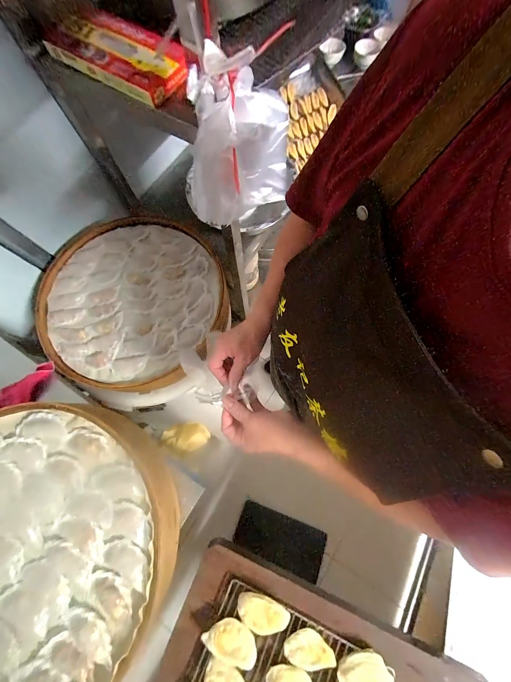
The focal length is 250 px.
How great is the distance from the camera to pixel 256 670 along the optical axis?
1.477 ft

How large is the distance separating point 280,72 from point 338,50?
3.590ft

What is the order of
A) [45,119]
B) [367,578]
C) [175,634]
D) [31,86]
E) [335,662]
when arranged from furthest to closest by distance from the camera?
[367,578] > [45,119] > [31,86] > [175,634] > [335,662]

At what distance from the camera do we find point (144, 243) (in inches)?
29.34

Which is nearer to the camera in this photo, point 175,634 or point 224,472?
point 175,634

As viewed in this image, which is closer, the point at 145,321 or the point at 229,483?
the point at 145,321

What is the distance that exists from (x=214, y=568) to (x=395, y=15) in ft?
8.24

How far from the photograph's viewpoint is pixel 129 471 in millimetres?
459

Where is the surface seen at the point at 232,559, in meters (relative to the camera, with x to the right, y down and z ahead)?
(-0.047, 0.447, 0.509)

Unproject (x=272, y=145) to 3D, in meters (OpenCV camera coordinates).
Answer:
(0.032, -0.373, 0.476)

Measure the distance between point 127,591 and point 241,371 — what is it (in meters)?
0.41

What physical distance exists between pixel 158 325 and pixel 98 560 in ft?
1.62

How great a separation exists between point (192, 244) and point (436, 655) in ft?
3.52

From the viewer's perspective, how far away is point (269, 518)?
1171 mm

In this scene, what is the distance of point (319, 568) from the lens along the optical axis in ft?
3.51

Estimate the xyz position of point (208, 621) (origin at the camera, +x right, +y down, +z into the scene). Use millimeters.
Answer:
(-90, 534, 473)

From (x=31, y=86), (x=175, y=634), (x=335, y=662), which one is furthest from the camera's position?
(x=31, y=86)

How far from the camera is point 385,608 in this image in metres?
0.98

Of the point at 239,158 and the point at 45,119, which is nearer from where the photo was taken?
the point at 239,158

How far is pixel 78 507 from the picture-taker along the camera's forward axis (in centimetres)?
45.2

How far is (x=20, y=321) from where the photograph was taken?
2.521ft

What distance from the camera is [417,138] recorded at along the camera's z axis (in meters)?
0.25

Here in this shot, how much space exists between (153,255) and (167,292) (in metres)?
0.13
